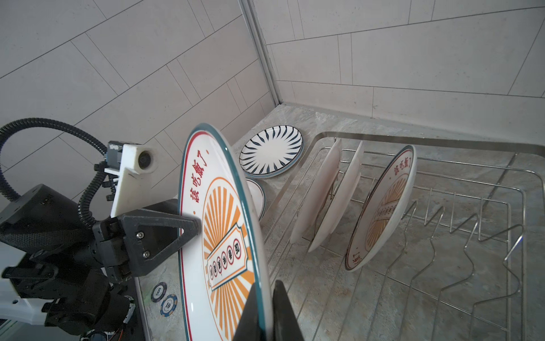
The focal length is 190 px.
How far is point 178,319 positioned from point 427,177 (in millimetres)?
559

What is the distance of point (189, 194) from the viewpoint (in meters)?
0.210

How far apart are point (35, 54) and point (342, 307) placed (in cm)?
78.6

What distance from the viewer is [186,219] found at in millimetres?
205

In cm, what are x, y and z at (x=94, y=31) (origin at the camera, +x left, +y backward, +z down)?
(40.7, -46.6, -34.8)

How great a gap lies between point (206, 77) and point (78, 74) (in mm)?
328

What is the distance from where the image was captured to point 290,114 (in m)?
0.710

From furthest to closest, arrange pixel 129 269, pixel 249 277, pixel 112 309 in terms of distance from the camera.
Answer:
pixel 112 309 > pixel 129 269 > pixel 249 277

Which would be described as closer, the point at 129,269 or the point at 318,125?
the point at 129,269

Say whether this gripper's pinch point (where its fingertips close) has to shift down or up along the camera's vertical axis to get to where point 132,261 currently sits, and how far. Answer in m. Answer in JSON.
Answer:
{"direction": "down", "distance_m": 0.027}

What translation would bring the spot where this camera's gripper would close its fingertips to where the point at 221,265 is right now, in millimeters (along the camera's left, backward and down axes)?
(31, -56, 9)

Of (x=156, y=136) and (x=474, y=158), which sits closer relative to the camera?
(x=474, y=158)

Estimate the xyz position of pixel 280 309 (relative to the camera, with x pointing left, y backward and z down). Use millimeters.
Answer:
(-7, -73, 45)

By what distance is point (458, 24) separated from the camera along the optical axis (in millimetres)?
333

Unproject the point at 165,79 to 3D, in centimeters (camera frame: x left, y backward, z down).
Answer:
(29.6, -58.5, -29.8)

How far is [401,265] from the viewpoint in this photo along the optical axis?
30.3 cm

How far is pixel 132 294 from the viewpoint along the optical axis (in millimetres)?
462

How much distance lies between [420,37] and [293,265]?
0.488 meters

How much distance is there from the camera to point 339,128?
1.841 feet

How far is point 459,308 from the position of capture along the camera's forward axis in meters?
0.252

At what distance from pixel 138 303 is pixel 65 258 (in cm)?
26.2

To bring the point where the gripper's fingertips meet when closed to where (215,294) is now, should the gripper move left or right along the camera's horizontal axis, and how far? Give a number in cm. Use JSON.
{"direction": "left", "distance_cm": 3.9}

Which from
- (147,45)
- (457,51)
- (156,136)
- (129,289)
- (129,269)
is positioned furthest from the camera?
(156,136)

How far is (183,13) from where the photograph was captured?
21.67 inches

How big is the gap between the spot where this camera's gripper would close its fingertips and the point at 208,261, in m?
0.102

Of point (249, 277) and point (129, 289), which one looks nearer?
point (249, 277)

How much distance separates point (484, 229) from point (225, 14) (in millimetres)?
798
